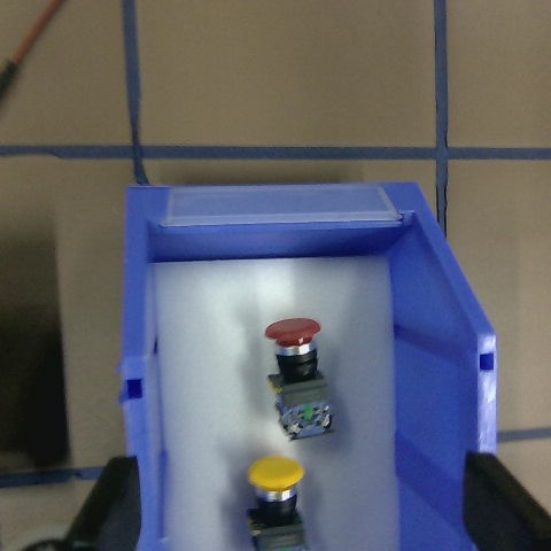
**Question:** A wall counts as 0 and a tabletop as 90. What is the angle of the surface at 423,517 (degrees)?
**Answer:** 5 deg

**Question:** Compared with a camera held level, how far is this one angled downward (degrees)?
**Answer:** 79 deg

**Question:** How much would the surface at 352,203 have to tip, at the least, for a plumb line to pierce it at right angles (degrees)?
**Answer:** 41 deg

